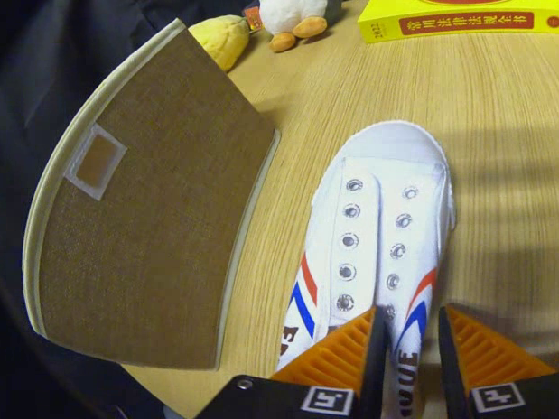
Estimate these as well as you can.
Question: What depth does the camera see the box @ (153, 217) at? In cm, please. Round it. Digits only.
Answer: 20

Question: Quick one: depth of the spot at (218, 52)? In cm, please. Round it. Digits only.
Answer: 44

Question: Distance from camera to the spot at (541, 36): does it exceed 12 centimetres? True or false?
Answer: True.

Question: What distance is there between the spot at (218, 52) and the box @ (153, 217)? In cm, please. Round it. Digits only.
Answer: 38

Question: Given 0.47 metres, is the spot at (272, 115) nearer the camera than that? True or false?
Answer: True.

